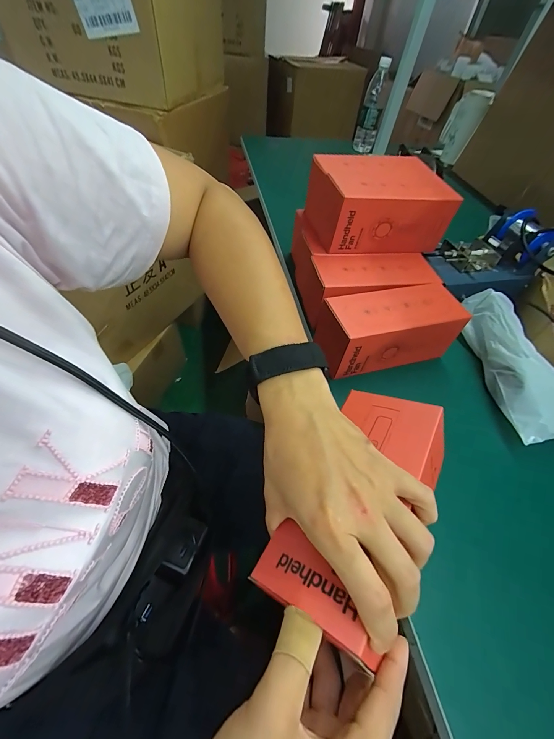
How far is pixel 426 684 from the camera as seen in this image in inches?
9.46

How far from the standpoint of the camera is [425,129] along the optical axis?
172.3 centimetres

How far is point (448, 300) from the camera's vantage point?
0.41 m

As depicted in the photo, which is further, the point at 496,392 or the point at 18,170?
the point at 496,392

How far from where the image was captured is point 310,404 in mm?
211

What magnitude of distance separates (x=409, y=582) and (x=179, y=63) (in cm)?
117.9

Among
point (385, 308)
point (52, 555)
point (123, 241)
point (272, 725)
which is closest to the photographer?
point (272, 725)

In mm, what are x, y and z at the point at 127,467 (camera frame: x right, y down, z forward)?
(-99, 65, 200)

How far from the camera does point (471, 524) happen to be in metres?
0.34

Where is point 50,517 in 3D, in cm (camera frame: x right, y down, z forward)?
(-12.4, 8.1, 16.5)

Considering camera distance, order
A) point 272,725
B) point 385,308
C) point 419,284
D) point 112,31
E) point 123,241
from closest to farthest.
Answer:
point 272,725 → point 123,241 → point 385,308 → point 419,284 → point 112,31

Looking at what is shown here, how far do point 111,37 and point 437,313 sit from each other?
0.99 m

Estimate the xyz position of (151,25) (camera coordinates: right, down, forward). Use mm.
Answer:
(-292, -800, 703)

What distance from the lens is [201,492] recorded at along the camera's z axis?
1.266 feet

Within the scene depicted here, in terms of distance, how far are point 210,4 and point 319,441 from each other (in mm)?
1213

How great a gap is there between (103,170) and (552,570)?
0.52m

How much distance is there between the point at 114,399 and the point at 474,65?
2.25 meters

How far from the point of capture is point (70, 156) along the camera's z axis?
0.18 meters

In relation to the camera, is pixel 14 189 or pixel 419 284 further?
pixel 419 284

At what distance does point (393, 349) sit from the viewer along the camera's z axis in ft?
1.31

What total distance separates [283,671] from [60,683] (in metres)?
0.29

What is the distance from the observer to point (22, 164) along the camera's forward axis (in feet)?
0.52

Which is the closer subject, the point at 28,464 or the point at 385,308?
the point at 28,464
